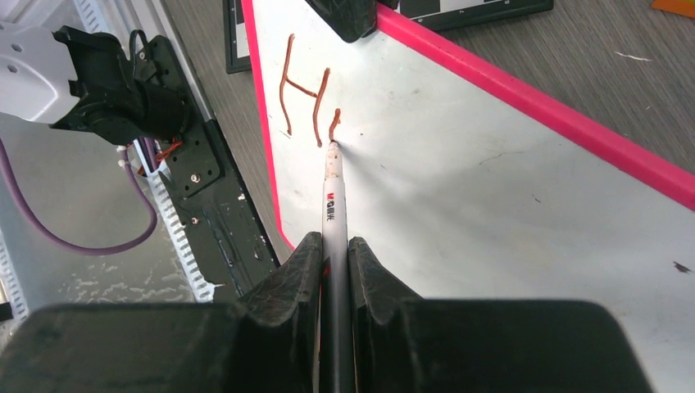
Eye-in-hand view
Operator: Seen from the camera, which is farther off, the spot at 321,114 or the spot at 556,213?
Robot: The farther one is the spot at 321,114.
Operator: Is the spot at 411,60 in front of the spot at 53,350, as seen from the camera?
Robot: No.
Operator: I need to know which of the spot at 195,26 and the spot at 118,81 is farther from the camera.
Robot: The farther one is the spot at 195,26.
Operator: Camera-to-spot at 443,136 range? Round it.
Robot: The camera is 13 centimeters from the spot at 443,136.
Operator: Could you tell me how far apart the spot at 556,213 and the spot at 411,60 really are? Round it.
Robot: Best guess: 7 centimeters.
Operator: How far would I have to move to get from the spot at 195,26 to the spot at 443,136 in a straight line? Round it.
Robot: I'd say 41 centimeters.
